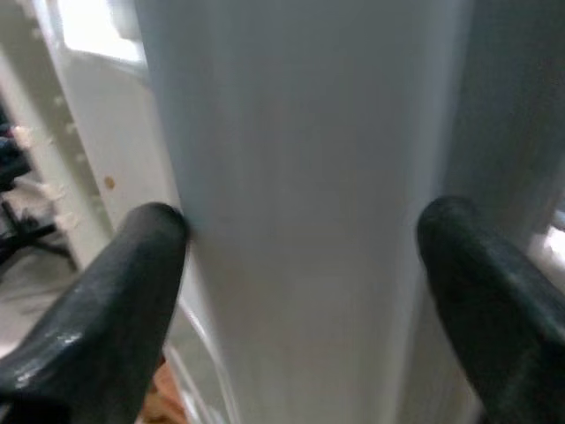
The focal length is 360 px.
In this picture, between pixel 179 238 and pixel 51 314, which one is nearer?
pixel 51 314

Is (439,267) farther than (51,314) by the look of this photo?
Yes

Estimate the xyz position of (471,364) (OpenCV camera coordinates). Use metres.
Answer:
(0.040, 0.033, 0.075)

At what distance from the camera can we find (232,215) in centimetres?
10.1

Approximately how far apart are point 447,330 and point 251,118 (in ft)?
0.233

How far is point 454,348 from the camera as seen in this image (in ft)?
0.296

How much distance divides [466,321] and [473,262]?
0.041 feet

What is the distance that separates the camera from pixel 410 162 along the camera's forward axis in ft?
0.323

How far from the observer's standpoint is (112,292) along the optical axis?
0.061 metres

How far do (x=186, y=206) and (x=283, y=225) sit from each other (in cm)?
2.9

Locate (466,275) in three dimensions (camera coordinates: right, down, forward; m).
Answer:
(0.037, 0.014, 0.073)

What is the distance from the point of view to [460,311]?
75 mm

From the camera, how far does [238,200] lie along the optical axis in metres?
0.098

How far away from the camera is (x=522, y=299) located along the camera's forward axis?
2.54 inches

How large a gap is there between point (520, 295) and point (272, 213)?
59 millimetres

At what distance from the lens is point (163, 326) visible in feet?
0.268

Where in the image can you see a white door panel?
(300, 177)
